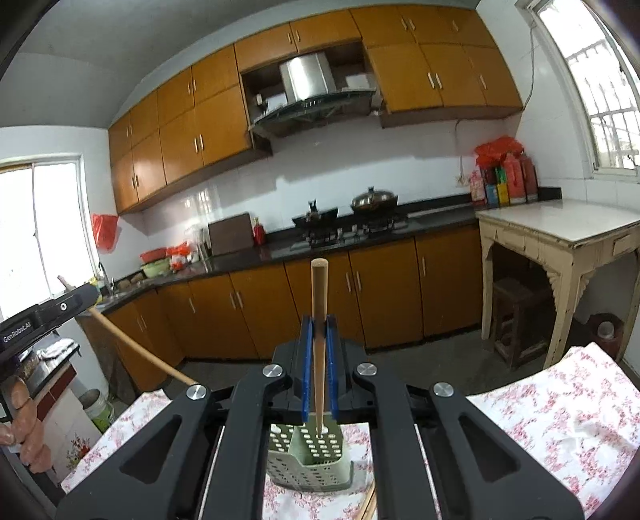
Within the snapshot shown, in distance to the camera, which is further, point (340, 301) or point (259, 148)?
point (259, 148)

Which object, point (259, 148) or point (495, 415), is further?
point (259, 148)

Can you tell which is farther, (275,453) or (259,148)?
(259,148)

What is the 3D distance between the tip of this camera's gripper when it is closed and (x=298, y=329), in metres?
1.485

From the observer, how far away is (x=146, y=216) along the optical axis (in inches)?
86.95

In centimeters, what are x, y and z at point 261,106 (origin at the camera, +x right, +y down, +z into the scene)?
(-46.8, -124.0, 168.1)

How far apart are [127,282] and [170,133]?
4.675 ft

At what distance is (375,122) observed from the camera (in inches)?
65.52

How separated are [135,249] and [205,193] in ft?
3.335

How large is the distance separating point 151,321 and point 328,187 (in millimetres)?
1749

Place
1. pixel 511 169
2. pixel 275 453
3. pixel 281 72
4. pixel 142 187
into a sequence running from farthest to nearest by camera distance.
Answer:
1. pixel 142 187
2. pixel 281 72
3. pixel 511 169
4. pixel 275 453

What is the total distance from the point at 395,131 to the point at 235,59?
1369 mm

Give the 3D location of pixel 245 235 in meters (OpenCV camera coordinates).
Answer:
(-0.622, -0.206, 1.990)

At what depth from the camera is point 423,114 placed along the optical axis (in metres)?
1.373

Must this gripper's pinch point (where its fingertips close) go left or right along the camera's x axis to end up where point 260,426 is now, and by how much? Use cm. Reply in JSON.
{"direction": "left", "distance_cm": 1.7}

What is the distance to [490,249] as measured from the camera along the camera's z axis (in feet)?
3.662

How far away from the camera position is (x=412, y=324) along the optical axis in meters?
1.436

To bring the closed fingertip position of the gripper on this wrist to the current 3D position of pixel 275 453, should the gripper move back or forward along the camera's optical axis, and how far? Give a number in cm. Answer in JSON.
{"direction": "forward", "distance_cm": 8.9}

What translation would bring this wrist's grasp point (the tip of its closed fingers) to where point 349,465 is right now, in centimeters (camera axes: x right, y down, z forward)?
(4.4, 27.1, 14.5)

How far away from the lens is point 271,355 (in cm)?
165.0

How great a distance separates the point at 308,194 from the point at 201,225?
1054 millimetres

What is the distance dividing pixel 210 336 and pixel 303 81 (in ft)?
6.485

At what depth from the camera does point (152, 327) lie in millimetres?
1552

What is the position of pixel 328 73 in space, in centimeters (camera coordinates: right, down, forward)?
(6.1, -128.1, 133.6)

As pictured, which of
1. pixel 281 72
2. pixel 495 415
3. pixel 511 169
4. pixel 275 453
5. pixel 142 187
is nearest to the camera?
pixel 275 453

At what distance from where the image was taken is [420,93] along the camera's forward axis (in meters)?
1.225

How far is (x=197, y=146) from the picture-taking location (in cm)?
154.1
